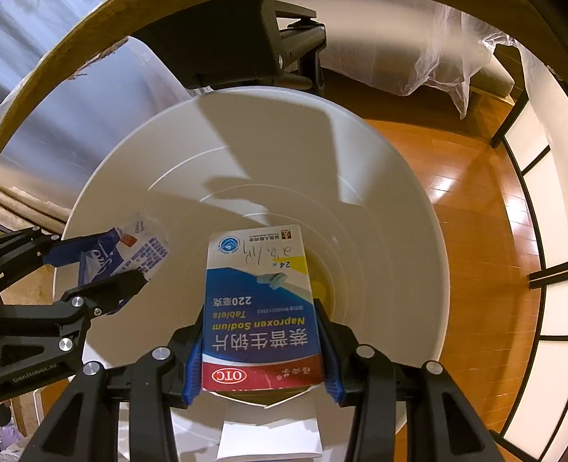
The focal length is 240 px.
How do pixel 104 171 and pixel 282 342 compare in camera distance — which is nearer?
pixel 282 342

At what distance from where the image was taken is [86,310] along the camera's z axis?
8.0 centimetres

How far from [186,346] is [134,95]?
559mm

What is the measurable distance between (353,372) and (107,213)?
207 mm

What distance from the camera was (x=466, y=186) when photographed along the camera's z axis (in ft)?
2.677

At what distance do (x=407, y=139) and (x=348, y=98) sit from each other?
1.138 ft

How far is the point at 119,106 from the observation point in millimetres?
386

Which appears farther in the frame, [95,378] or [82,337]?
[82,337]

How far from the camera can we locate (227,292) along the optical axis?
0.097 metres

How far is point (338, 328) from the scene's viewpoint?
0.089 m

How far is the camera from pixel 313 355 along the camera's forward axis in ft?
0.266

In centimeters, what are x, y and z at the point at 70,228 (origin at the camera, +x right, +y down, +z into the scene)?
(-16.8, -0.7, 13.8)

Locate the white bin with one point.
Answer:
(393, 181)

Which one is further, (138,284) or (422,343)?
(138,284)

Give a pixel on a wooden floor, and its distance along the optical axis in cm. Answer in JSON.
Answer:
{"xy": [472, 220], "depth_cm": 76.6}

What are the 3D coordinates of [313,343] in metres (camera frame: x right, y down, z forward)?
(0.012, 0.042, 0.084)

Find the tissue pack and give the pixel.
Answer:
(134,248)

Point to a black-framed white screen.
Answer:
(550, 299)

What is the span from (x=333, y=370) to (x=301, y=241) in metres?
0.061

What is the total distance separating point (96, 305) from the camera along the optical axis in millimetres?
93

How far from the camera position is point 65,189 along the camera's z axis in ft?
1.171

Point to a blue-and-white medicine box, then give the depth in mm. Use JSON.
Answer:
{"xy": [260, 311], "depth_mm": 92}
